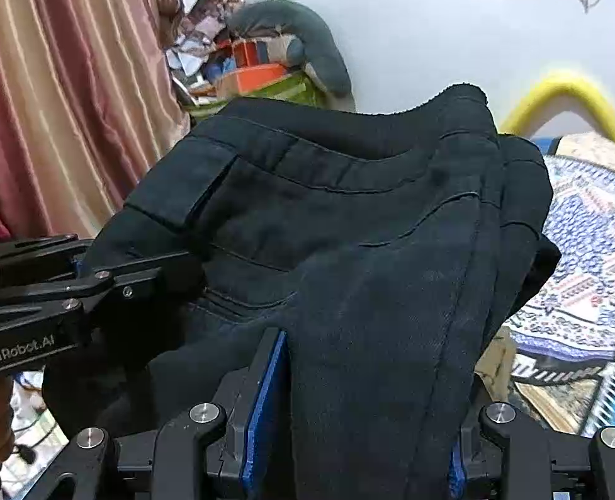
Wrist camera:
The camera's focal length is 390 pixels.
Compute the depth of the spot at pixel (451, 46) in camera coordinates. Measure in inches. ~47.1 inches
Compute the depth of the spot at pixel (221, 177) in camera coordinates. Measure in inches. ~7.8 inches
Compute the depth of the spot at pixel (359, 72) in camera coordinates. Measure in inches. ~59.0 inches
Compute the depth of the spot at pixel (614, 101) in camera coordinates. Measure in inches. ~35.8 inches
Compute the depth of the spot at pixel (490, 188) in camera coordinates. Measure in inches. ~5.2 inches
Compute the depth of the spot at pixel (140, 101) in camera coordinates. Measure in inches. ~59.5 inches
